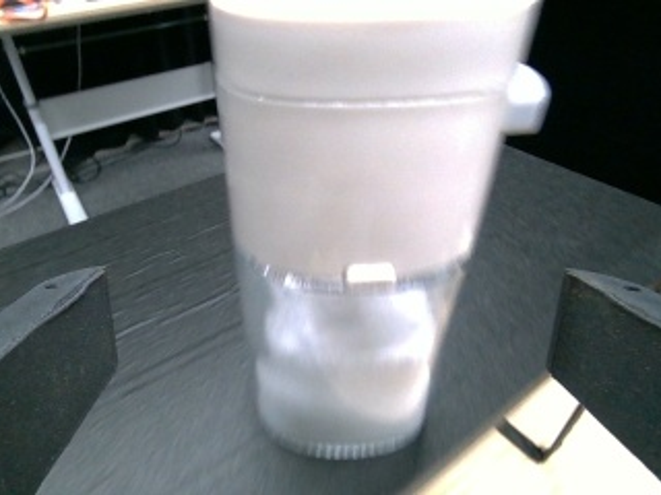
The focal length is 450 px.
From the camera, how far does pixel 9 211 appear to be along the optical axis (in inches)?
66.53

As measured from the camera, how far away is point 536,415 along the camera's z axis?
1.127ft

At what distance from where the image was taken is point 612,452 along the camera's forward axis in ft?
1.067

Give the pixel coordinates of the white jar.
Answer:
[356, 238]

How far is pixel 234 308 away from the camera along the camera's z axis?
36.7 cm

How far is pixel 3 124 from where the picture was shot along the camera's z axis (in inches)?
68.52
